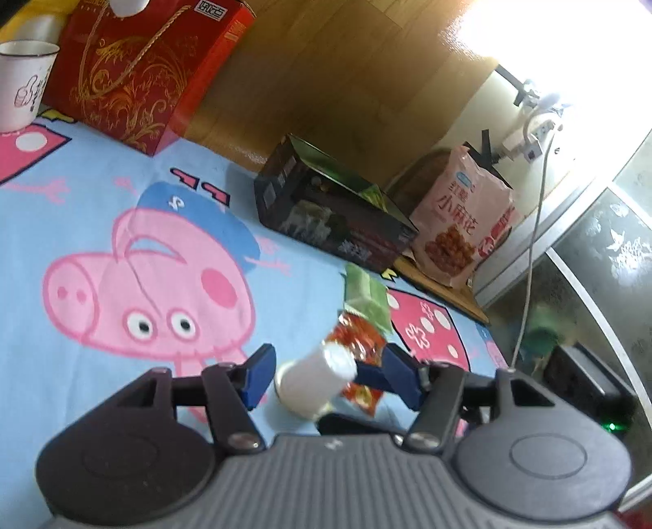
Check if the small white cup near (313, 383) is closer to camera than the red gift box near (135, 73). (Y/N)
Y

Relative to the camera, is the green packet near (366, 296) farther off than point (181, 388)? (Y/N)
Y

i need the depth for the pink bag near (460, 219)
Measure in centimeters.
49.9

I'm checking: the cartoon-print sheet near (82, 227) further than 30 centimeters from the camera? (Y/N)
N

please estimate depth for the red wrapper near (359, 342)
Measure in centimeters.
26.6

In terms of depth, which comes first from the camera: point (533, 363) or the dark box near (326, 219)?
dark box near (326, 219)

